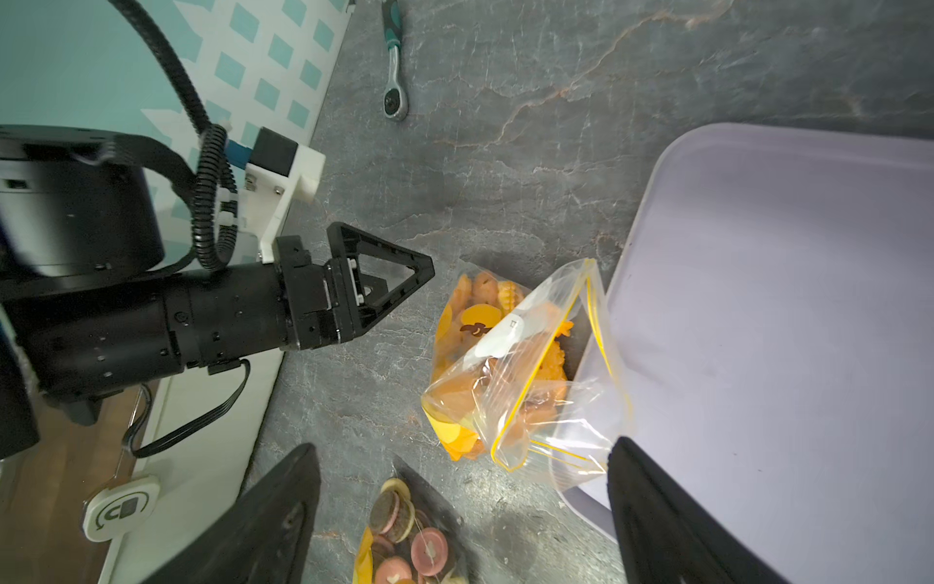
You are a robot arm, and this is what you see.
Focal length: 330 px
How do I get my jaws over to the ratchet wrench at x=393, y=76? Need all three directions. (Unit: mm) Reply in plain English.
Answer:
Roughly 79 mm to the left, 118 mm up and 373 mm forward.
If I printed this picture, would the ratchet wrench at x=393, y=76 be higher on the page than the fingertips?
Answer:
Yes.
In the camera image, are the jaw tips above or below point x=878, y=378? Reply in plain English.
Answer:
In the camera image, the jaw tips are below point x=878, y=378.
